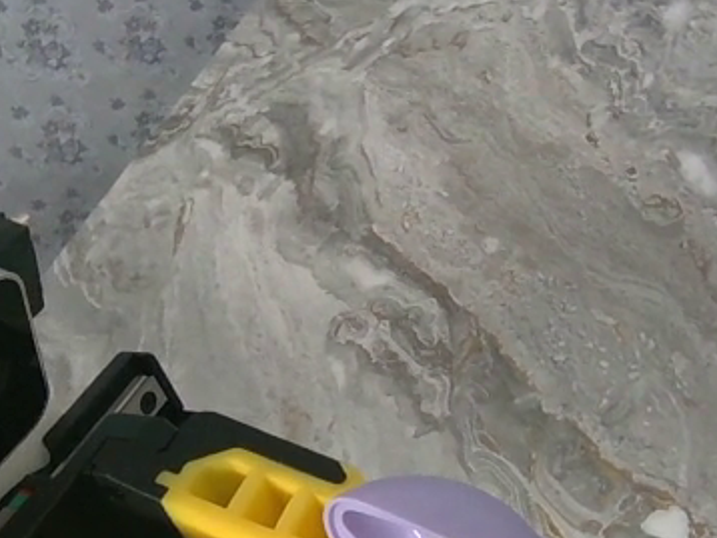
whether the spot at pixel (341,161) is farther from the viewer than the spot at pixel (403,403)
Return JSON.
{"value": true}
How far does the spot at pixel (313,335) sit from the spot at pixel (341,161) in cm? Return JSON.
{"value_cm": 13.0}
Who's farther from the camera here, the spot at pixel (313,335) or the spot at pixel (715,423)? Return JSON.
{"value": "spot at pixel (313,335)"}
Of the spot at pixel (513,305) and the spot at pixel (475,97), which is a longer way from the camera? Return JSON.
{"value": "spot at pixel (475,97)"}
